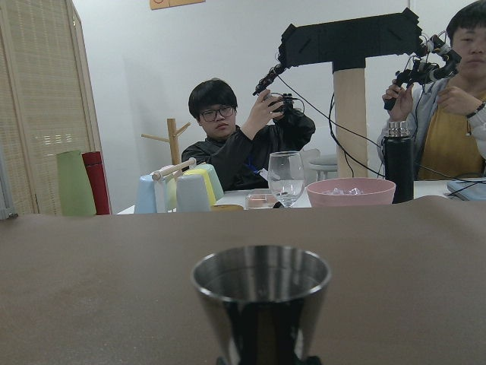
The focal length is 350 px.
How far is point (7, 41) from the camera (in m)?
1.408
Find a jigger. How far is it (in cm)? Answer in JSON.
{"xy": [260, 292], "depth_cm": 14.3}
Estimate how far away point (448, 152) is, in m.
1.314
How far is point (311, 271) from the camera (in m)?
0.131
